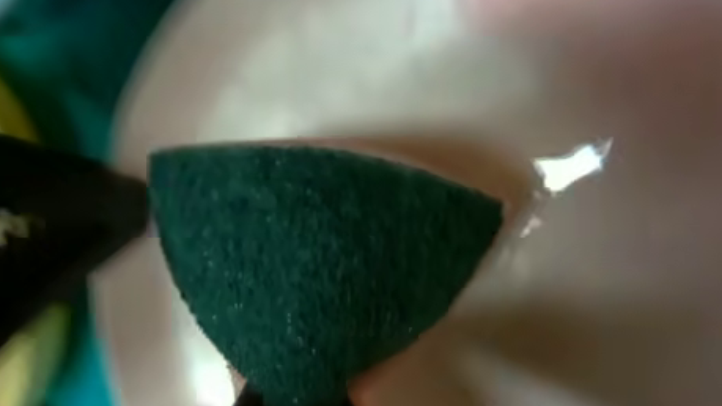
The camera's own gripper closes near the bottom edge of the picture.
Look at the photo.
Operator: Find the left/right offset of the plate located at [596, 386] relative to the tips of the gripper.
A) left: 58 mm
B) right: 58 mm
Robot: B
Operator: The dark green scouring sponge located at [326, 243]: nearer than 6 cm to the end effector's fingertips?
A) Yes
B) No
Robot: A
